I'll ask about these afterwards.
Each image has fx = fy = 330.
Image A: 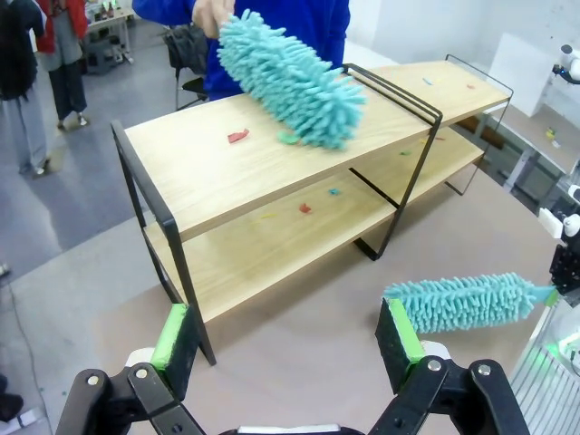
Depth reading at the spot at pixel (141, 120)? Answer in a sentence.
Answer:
The depth of the spot at pixel (141, 120) is 2.4 m.
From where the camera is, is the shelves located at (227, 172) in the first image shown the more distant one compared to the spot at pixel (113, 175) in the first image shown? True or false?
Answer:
false
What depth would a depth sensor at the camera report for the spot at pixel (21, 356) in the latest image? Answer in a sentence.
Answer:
The estimated depth of the spot at pixel (21, 356) in the latest image from the camera is 1.1 m.
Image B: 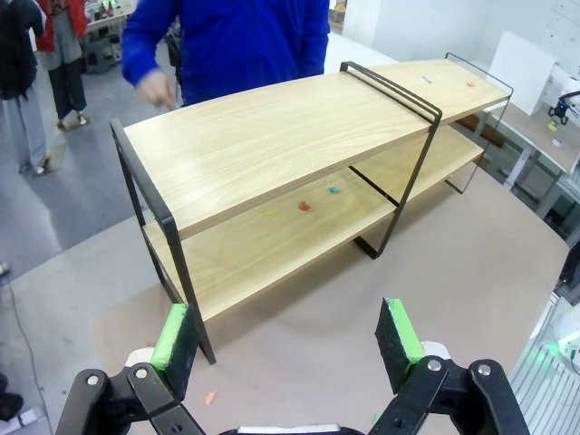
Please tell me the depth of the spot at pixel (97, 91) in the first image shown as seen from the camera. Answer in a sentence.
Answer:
The depth at the spot at pixel (97, 91) in the first image shown is 2.8 m.
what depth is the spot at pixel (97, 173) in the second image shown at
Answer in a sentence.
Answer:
The camera is separated from the spot at pixel (97, 173) in the second image shown by 1.9 m.
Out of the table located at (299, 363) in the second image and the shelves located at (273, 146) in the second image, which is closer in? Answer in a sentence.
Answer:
Between the shelves located at (273, 146) in the second image and the table located at (299, 363) in the second image, the nearer to the camera turns out to be the shelves.
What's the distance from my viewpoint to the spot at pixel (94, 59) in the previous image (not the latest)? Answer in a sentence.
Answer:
From where the picture was taken, the spot at pixel (94, 59) in the previous image (not the latest) is about 2.8 m away.
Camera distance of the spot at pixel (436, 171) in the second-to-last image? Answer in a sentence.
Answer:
The distance between the lens and the spot at pixel (436, 171) in the second-to-last image is 0.7 m.
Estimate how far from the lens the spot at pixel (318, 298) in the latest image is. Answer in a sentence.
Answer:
The distance between the lens and the spot at pixel (318, 298) in the latest image is 0.6 m.
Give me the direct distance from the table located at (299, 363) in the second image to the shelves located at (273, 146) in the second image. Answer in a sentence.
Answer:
The distance of the table located at (299, 363) in the second image from the shelves located at (273, 146) in the second image is about 0.4 m.
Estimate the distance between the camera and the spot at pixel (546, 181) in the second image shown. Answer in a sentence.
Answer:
The spot at pixel (546, 181) in the second image shown has a depth from the camera of 2.4 m.
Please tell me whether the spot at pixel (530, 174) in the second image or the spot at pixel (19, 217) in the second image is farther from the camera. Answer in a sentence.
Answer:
Between the spot at pixel (19, 217) in the second image and the spot at pixel (530, 174) in the second image, the one that lies farther from the camera is the spot at pixel (530, 174) in the second image.
